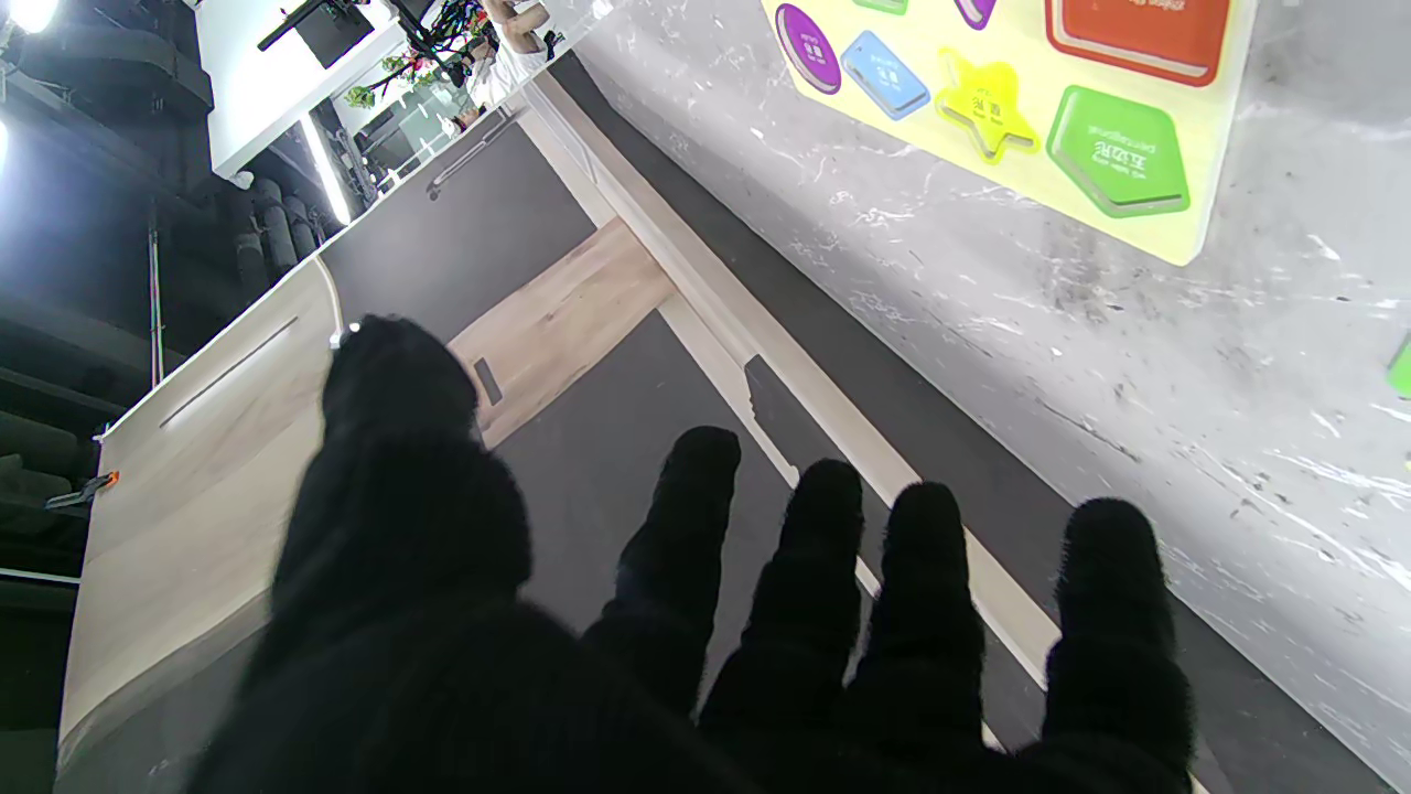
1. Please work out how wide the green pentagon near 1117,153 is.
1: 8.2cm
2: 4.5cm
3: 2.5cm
2: 4.5cm
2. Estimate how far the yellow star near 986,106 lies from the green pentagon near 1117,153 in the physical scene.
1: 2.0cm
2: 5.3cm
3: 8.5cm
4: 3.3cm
2: 5.3cm
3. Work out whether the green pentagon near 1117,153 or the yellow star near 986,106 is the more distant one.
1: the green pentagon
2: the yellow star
2: the yellow star
